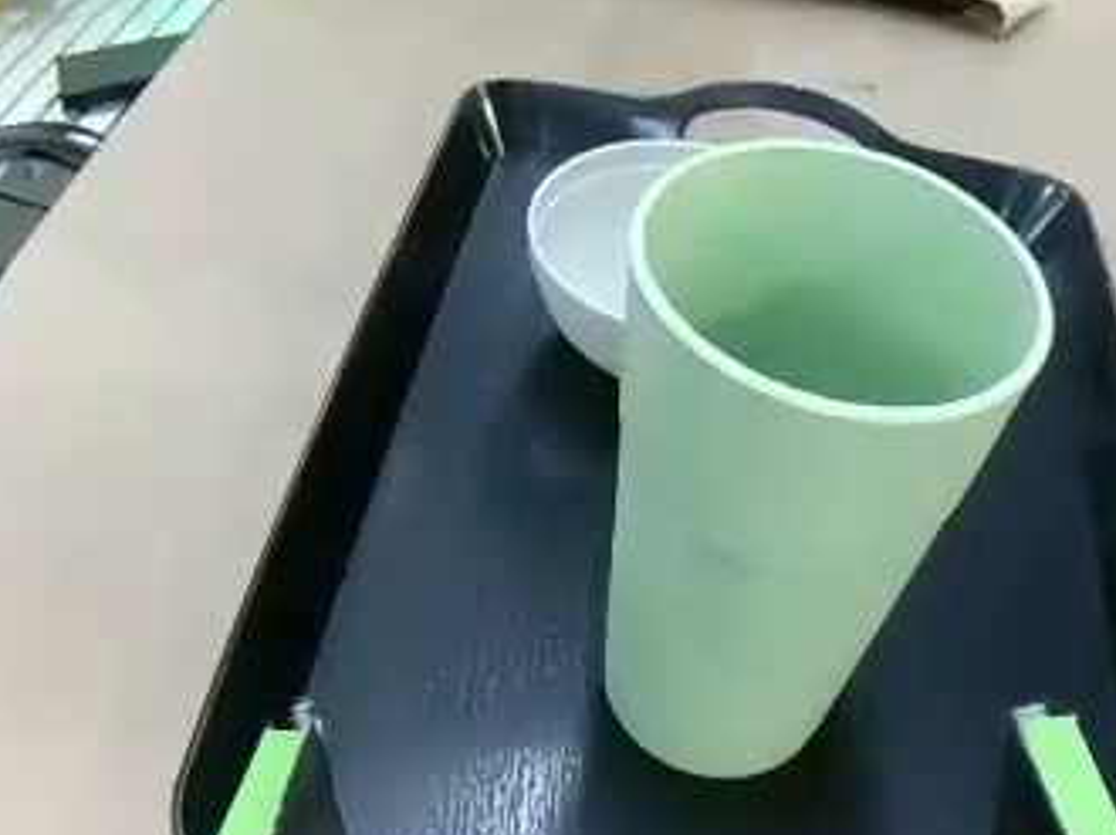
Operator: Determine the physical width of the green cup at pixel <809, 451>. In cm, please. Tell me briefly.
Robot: Probably around 7.4 cm.
